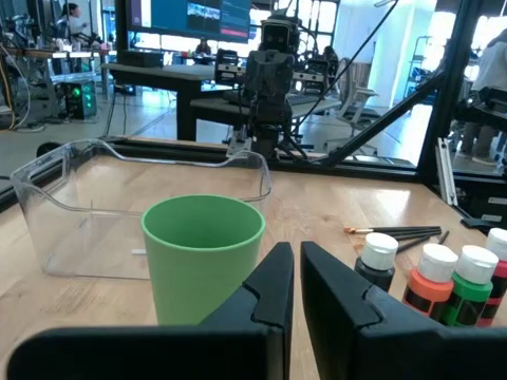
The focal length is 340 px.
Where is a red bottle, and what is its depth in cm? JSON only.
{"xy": [504, 241], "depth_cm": 31.0}
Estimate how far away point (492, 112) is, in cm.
73.8
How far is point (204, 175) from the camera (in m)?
0.682
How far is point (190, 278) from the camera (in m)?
0.211
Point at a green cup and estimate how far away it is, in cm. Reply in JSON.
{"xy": [203, 228], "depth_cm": 27.6}
